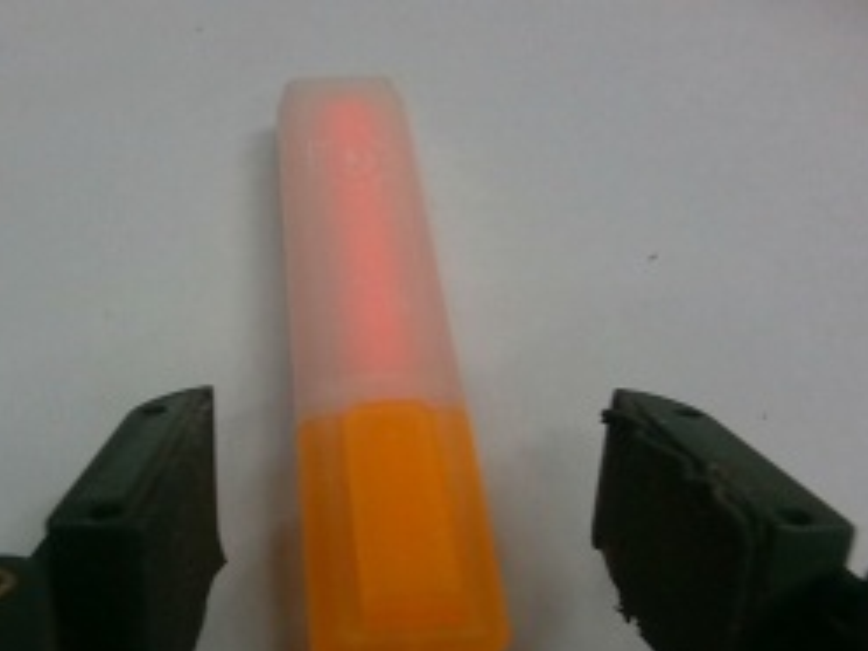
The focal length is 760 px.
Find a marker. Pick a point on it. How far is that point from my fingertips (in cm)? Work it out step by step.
Where the fingertips would meet: pixel (404, 471), depth ≈ 11.4 cm
Marker: pixel (407, 621), depth ≈ 9.7 cm
Ahead = object depth - fingertip depth = 9.7 - 11.4 = -1.7 cm
Right of the fingertips ≈ -0.1 cm
Down from the fingertips ≈ 1.8 cm
Distance = sqrt(ahead^2 + right^2 + down^2) = sqrt((-1.7)^2 + (-0.1)^2 + 1.8^2) = 2.5 cm
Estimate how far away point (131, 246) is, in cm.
14.7
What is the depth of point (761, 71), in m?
0.179
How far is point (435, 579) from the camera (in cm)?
9.9
